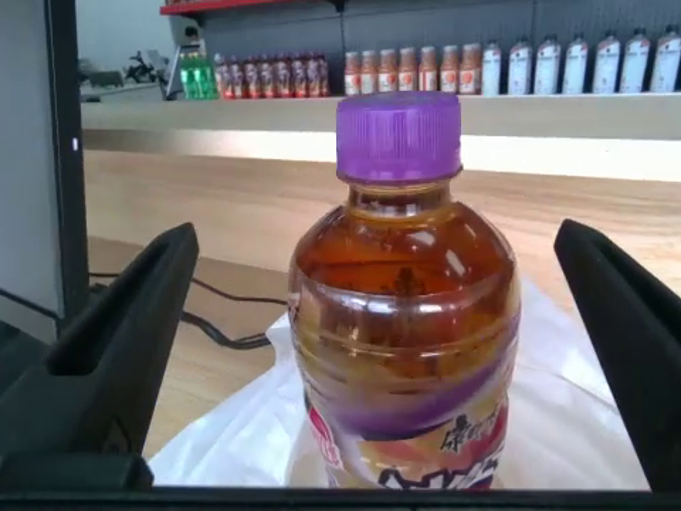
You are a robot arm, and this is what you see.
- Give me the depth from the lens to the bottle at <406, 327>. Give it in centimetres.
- 10.0 centimetres
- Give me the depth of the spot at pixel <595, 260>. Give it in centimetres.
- 10.2 centimetres
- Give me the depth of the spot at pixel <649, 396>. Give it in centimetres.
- 8.2 centimetres
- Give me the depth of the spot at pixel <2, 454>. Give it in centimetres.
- 6.1 centimetres
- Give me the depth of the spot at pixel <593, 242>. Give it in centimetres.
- 10.8 centimetres
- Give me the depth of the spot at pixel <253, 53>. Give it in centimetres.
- 200.5 centimetres
